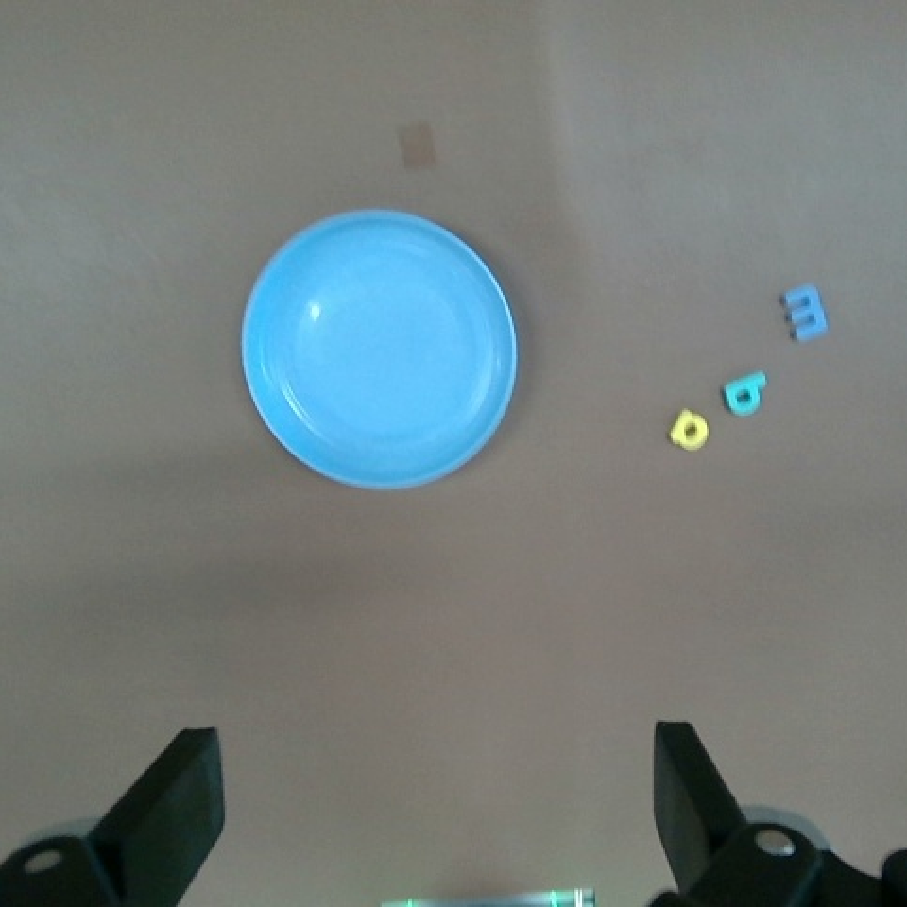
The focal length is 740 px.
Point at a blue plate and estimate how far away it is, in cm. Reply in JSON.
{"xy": [378, 348], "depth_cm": 54.8}
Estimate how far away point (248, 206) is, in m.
0.530
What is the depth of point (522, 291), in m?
0.544
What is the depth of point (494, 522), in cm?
58.3
